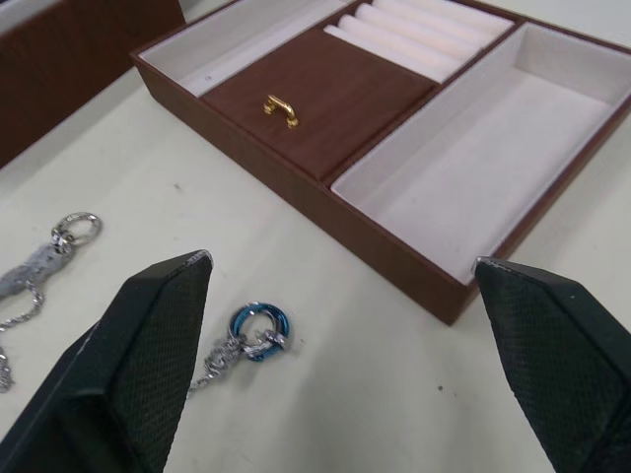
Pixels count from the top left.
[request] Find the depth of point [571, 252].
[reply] 151 mm.
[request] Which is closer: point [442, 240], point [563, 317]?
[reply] Point [563, 317].
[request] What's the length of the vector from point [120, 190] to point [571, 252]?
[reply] 204 mm.
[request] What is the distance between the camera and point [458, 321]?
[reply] 140 mm.
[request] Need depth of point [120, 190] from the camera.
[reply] 191 mm.
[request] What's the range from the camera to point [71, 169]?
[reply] 203 mm.
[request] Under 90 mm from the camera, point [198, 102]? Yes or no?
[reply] No.
